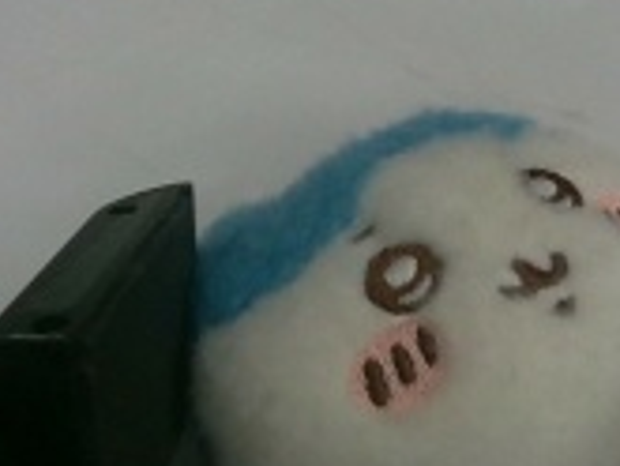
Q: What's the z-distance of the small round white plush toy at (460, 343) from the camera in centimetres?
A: approx. 7.1 centimeters
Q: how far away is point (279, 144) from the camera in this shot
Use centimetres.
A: approx. 13.2 centimeters
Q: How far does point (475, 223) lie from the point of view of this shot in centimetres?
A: approx. 7.6 centimeters
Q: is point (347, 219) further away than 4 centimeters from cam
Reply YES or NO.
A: YES
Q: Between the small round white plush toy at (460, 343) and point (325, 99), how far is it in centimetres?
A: approx. 7.5 centimeters
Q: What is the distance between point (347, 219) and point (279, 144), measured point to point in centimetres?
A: approx. 5.5 centimeters
